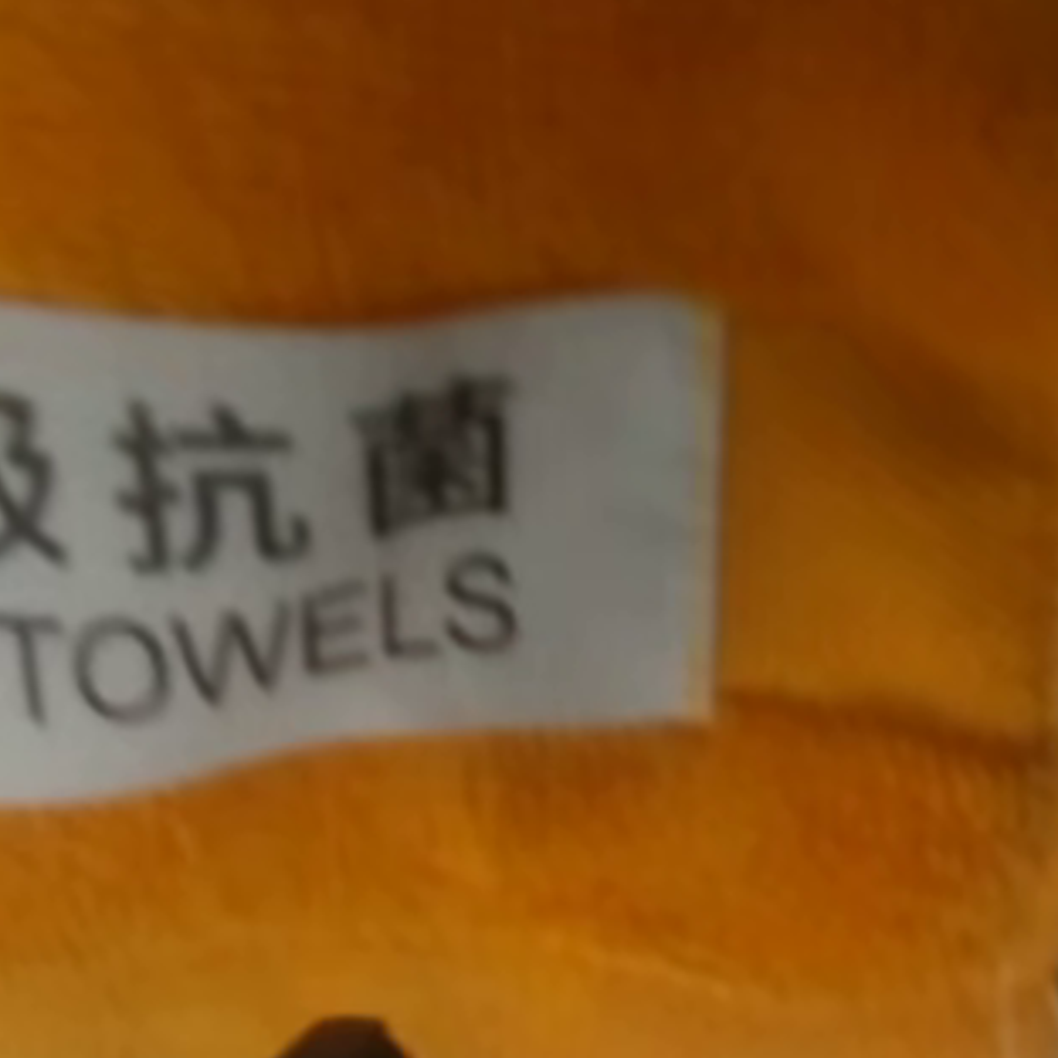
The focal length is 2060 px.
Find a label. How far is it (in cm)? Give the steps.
Pixel: (79, 554)
Edges: (223, 764), (237, 330)
Size in pixels = √((237 - 223)² + (764 - 330)²) = 434 px
Real size ≈ 3.1 cm
Distance from the camera = focal length × real size / size in pixels = 2060 × 3.1 / 434 = 14.7 cm
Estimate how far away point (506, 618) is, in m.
0.148
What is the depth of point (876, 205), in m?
0.142
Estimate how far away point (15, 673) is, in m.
0.143
